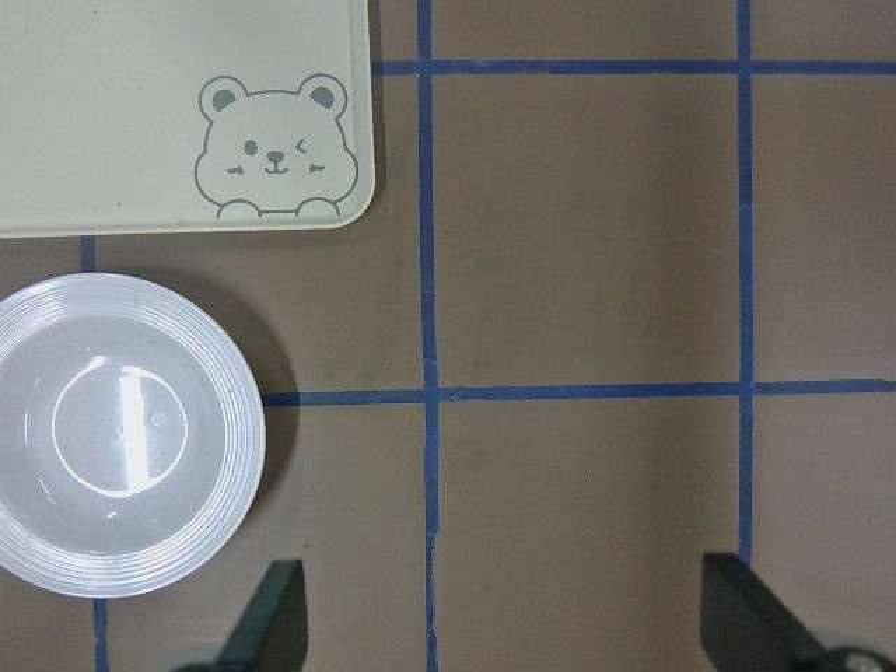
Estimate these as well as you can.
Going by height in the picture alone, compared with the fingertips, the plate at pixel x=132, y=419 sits higher.
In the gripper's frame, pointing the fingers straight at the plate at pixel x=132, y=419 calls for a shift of 241mm to the left and 36mm down.
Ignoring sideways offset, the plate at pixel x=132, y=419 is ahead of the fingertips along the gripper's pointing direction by 304mm.
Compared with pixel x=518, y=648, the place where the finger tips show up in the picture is higher.
